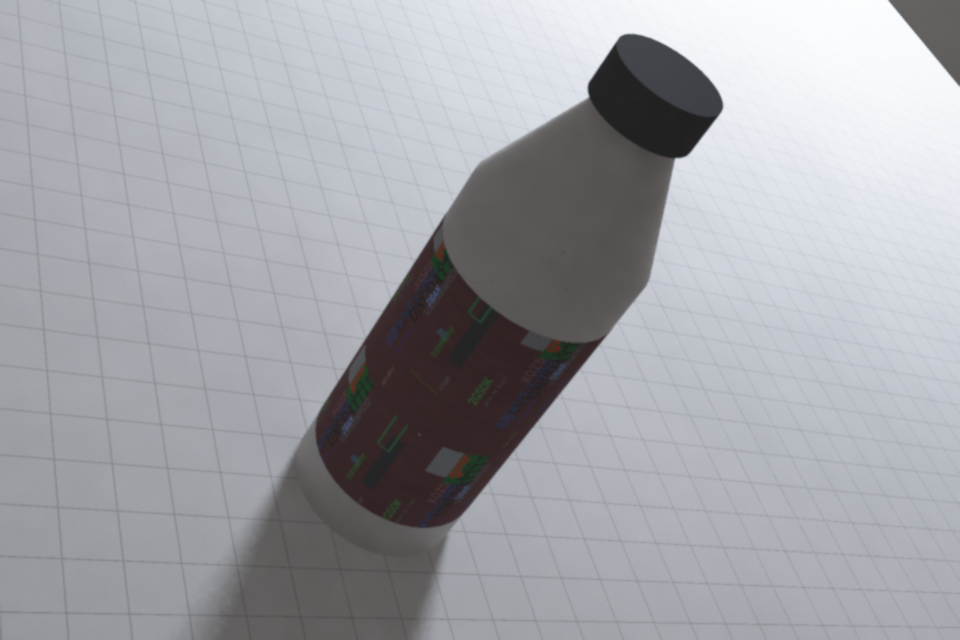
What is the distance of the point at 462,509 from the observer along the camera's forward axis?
1.215 feet

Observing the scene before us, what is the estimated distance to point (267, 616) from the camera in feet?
1.107

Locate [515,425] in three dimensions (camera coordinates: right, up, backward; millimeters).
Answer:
(10, -29, -342)

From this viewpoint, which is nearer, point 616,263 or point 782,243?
point 616,263

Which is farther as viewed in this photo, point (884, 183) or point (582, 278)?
point (884, 183)

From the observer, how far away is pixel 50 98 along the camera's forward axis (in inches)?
17.42

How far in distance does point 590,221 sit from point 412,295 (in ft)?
0.186

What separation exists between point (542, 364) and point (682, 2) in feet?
1.849

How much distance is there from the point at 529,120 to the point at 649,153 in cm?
31.6

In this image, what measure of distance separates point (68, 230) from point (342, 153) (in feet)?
0.448

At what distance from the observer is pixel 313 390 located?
0.406m

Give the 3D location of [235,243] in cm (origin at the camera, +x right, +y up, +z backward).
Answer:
(-8.5, 2.6, -43.7)

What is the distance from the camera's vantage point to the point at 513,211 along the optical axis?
305 millimetres

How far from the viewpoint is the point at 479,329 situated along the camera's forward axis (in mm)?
318

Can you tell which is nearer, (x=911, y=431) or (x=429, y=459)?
(x=429, y=459)

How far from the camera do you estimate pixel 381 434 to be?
0.346 m

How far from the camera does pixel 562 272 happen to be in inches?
11.98
